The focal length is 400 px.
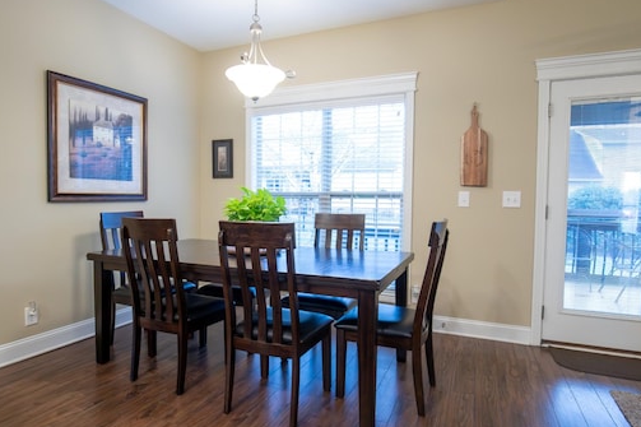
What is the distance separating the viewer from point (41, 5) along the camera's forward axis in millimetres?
2733

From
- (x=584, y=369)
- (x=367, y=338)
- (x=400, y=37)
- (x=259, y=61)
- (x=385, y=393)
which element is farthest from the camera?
(x=259, y=61)

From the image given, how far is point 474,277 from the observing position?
3.40m

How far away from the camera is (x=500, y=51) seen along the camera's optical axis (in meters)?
3.27

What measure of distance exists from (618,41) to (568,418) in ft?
8.44

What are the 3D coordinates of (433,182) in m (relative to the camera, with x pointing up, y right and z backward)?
(0.26, 0.96, -3.49)

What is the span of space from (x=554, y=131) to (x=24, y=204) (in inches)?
152

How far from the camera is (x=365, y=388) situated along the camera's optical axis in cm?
195

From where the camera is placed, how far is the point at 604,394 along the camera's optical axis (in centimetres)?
243

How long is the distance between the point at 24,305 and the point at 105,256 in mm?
775

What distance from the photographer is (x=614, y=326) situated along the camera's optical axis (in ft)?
10.1

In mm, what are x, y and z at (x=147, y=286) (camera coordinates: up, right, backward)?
(-425, -1016, -2301)

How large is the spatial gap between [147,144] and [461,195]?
2.84 metres

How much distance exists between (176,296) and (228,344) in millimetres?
435

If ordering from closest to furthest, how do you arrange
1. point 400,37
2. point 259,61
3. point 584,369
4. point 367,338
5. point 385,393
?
point 367,338, point 385,393, point 584,369, point 400,37, point 259,61

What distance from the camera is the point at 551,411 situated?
7.29ft

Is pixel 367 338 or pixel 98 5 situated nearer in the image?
pixel 367 338

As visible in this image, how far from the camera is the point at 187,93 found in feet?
13.8

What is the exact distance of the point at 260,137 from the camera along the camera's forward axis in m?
4.24

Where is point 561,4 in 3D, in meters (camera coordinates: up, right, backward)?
(1.55, 1.78, -3.10)

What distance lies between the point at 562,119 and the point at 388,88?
1.37m

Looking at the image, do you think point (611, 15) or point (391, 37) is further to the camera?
point (391, 37)
